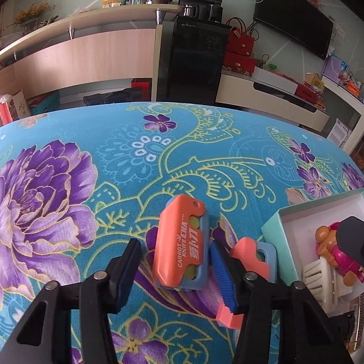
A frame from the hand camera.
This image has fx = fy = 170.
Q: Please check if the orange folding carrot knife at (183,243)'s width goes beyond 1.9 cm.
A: Yes.
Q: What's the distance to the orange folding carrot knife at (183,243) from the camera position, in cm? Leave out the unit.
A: 11.1
